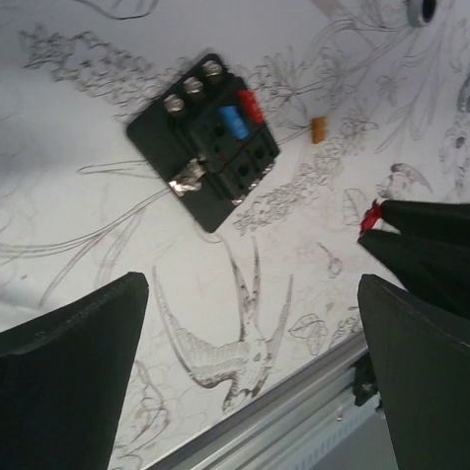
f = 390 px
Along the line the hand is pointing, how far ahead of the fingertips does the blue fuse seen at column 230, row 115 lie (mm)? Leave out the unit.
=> 97
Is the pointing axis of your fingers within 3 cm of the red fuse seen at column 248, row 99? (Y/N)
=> Y
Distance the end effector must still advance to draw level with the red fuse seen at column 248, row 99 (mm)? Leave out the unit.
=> 108
